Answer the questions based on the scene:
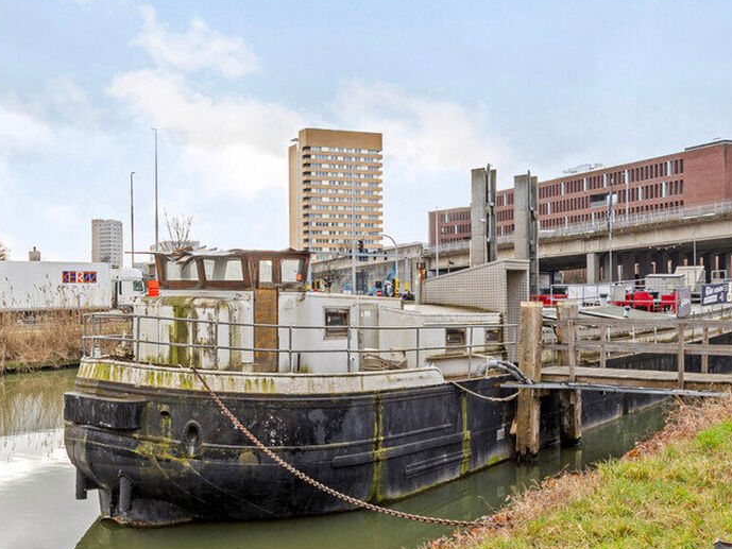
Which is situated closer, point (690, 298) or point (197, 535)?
point (197, 535)

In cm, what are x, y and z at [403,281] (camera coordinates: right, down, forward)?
(149, 26, 3911)

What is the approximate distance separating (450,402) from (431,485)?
1356 millimetres

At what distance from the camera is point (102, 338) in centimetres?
1273

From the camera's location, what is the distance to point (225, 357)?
13627 millimetres

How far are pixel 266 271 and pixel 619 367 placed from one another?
42.9 ft

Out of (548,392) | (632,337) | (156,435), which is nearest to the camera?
(156,435)

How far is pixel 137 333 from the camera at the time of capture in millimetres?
13777

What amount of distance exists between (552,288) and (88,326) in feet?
132

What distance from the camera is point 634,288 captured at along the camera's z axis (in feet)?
156

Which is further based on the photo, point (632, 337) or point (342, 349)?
point (632, 337)

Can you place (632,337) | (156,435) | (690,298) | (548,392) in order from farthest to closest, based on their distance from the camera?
(690,298), (632,337), (548,392), (156,435)

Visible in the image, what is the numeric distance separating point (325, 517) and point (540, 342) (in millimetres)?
6006

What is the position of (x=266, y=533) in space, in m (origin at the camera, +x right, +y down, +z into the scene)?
(-1.43, 3.55, 12.34)

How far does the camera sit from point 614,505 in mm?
6981

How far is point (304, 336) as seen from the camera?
1389 centimetres

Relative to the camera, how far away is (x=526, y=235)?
927 inches

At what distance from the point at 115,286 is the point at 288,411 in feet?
114

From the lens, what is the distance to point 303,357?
14.0m

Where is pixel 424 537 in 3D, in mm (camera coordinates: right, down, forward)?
(728, 3519, 12232)

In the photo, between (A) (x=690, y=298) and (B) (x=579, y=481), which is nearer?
(B) (x=579, y=481)

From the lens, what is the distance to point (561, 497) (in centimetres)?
869

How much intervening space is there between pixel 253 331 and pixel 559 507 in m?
6.60
